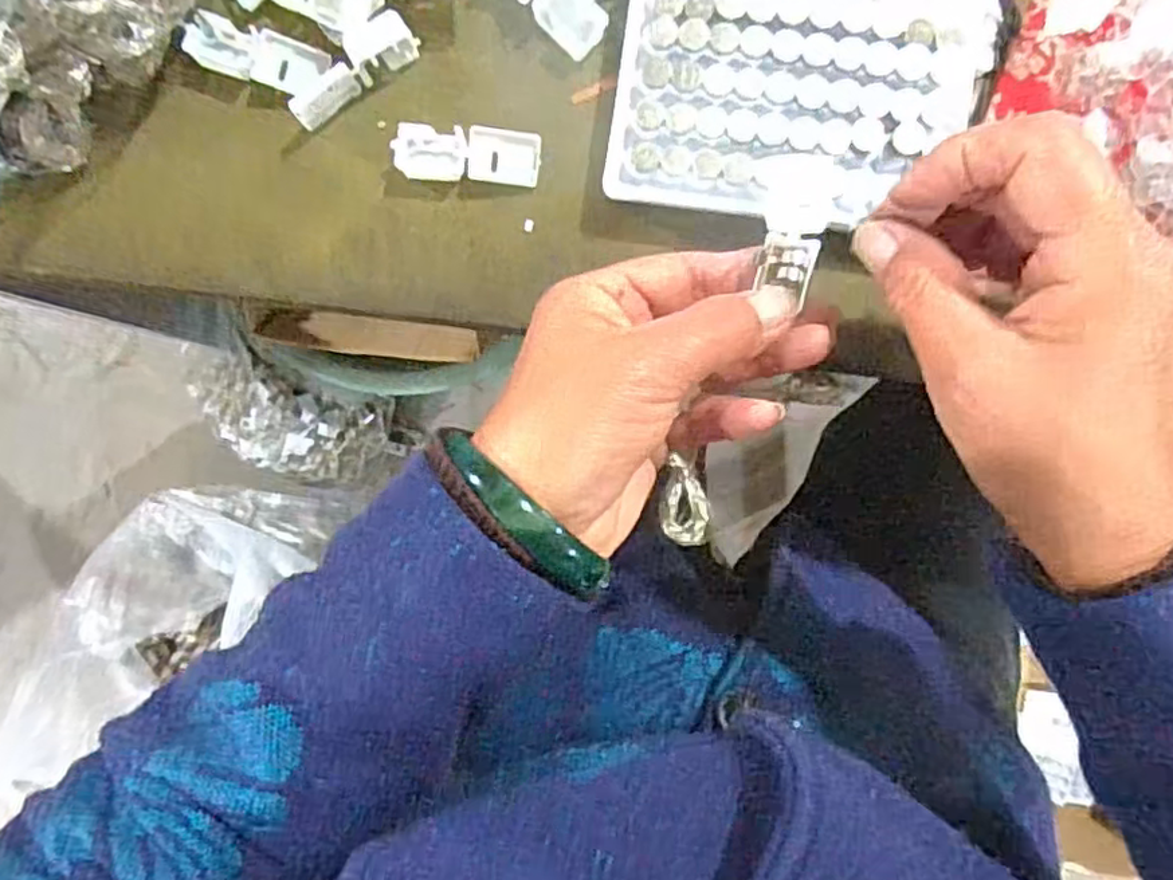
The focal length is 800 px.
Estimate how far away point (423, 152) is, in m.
0.305
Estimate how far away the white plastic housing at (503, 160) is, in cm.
30.9
